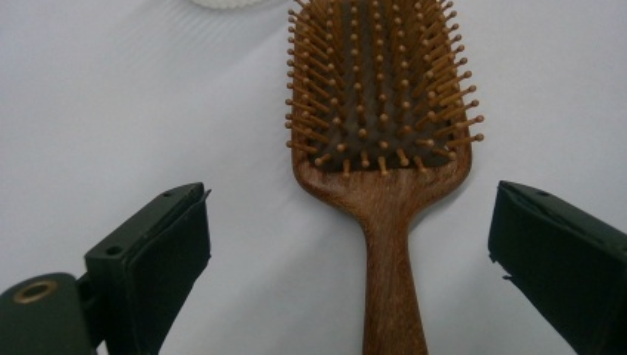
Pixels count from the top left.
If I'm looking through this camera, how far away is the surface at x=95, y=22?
approximately 22.6 centimetres
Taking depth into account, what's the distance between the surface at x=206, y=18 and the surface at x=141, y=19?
approximately 4.9 centimetres
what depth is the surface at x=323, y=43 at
approximately 15.4 centimetres
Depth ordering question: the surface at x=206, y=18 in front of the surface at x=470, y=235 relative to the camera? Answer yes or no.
no
